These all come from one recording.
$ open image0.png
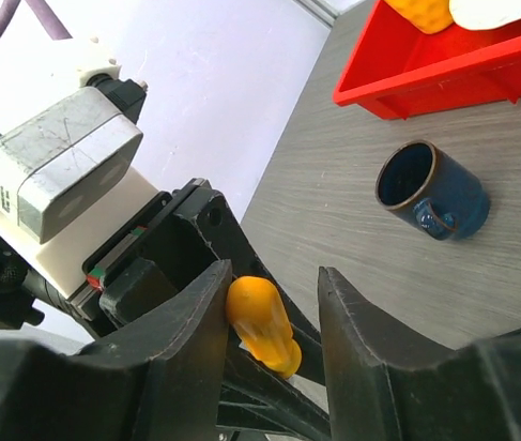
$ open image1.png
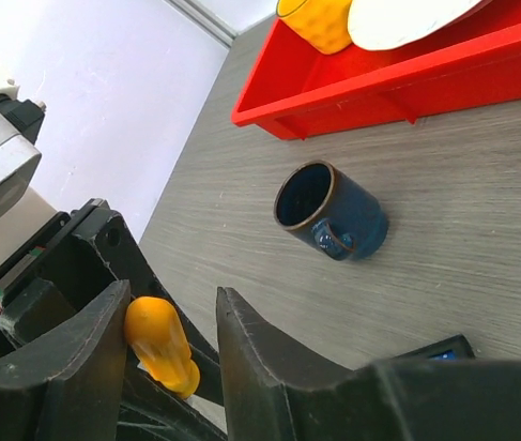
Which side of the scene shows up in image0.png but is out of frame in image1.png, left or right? Left.
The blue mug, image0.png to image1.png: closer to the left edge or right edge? Left edge.
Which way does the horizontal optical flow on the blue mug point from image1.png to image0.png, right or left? Right.
